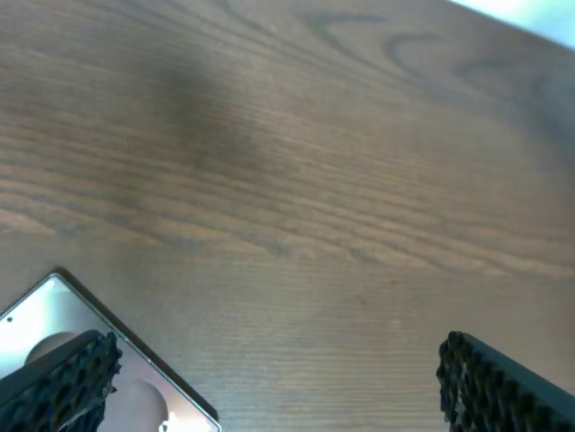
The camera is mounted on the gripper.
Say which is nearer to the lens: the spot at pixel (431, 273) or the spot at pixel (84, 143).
The spot at pixel (84, 143)
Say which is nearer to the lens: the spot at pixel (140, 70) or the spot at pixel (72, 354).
The spot at pixel (72, 354)
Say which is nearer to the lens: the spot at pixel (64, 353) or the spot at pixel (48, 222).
The spot at pixel (64, 353)
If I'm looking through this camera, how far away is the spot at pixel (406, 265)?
0.383 metres
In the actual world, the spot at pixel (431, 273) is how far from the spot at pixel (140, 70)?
0.330 metres
